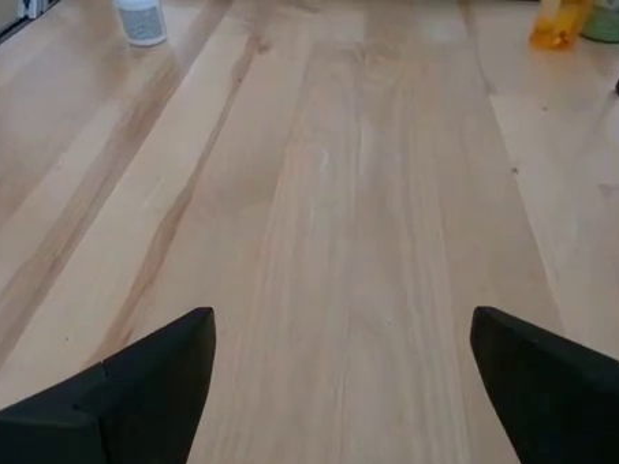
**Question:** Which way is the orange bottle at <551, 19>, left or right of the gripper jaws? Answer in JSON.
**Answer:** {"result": "right"}

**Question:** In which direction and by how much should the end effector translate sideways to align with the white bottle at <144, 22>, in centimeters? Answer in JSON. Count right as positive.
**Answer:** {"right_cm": -14.4}

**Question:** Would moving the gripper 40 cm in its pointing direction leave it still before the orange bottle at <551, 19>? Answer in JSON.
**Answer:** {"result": false}

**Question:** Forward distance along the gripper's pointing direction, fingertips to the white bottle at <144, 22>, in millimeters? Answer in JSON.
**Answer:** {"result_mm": 318}

